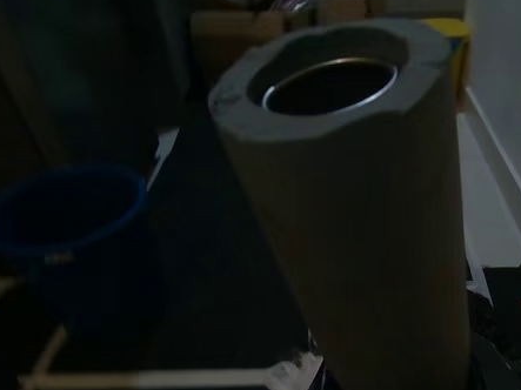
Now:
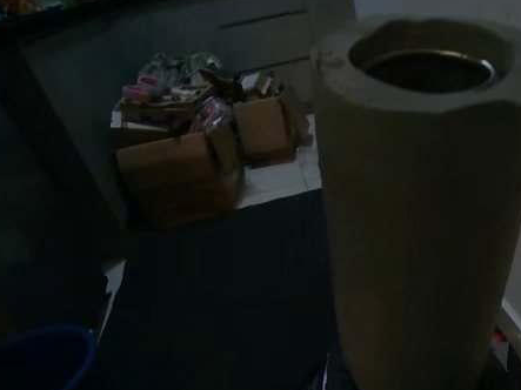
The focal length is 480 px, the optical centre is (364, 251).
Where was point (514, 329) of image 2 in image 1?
out of view
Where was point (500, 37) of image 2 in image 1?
on the gripper
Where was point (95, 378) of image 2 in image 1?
[141, 226]
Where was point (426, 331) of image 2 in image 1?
on the gripper
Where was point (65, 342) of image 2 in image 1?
[116, 185]
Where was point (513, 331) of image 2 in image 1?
out of view
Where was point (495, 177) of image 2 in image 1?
on the gripper
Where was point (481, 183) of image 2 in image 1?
on the gripper
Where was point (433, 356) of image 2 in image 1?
on the gripper
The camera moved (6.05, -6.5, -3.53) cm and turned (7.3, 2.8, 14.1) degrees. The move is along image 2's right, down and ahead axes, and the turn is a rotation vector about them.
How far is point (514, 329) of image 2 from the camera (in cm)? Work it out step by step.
Match in image 1: out of view, so can't triangulate
Depth ≈ 101.1 cm
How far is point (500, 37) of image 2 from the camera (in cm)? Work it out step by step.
Match in image 1: it moves with the camera, so can't triangulate
Depth ≈ 6.6 cm
